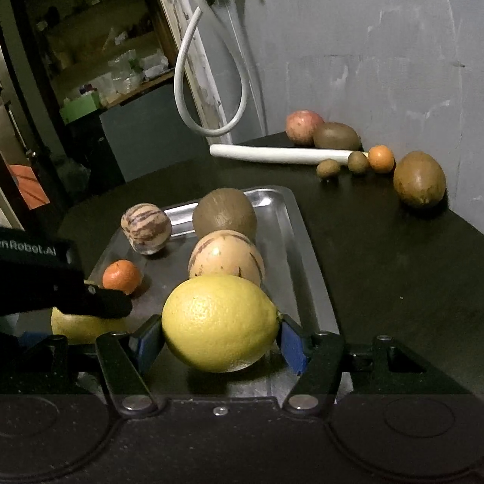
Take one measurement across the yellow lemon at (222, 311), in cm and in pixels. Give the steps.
True size ≈ 4.6 cm
Edges: (208, 372), (231, 274)
Size in pixels = √((231 − 208)² + (372 − 274)²) = 101 px
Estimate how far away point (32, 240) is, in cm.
9.6
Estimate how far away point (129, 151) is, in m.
1.053
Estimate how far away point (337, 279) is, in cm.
19.9
